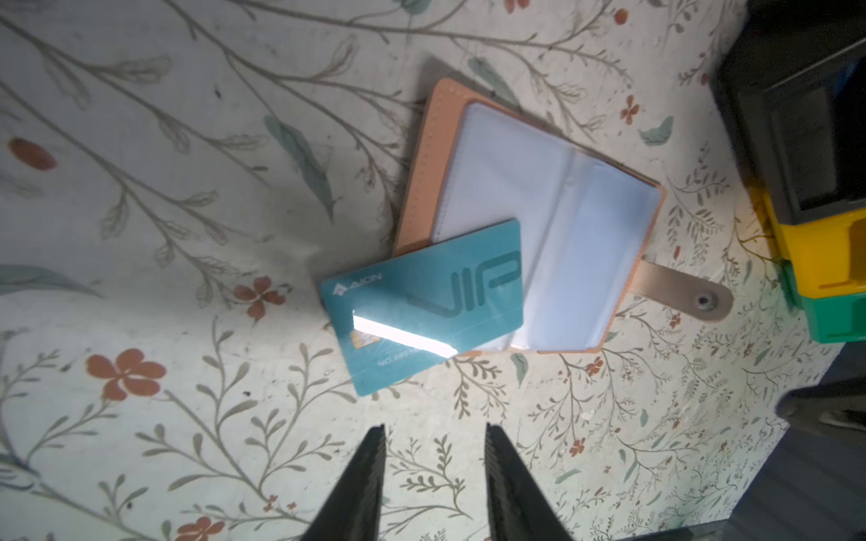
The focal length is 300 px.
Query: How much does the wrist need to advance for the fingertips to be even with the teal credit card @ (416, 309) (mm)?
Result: Around 44 mm to go.
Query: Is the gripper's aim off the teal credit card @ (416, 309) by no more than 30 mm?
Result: Yes
